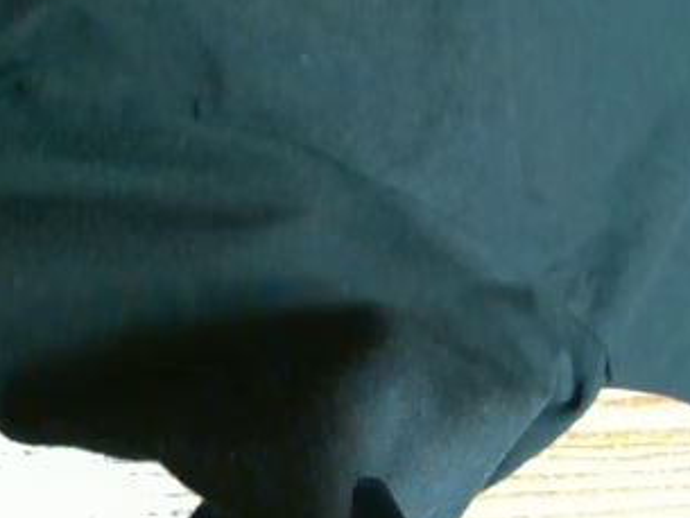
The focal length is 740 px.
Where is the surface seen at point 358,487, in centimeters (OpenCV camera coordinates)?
(0.2, 2.7, 8.6)

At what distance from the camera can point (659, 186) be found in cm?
22.1

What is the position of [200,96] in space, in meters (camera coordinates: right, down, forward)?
(-0.030, -0.034, 0.153)

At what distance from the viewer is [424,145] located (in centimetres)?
18.0

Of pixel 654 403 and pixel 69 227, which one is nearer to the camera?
pixel 69 227

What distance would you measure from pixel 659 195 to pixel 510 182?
0.186ft

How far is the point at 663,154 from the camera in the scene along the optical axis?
0.715 ft

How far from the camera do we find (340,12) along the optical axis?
16.0cm

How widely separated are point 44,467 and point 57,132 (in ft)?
0.24

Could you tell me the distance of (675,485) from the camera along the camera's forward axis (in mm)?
269

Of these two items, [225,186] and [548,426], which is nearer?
[225,186]

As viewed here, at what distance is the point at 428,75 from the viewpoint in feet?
0.57

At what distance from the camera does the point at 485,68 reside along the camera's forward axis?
0.594 feet

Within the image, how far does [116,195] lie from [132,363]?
3.7 centimetres

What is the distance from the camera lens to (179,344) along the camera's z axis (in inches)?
6.45

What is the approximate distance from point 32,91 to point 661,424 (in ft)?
0.73

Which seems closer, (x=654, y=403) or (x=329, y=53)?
(x=329, y=53)

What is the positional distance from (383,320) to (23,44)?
4.17 inches

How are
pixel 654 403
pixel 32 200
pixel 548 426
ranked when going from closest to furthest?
pixel 32 200 → pixel 548 426 → pixel 654 403

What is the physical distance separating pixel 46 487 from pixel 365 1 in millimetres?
128

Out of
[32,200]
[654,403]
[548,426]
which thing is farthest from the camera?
[654,403]

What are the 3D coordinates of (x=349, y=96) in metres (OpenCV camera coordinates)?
(0.001, -0.037, 0.167)

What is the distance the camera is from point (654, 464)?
259mm
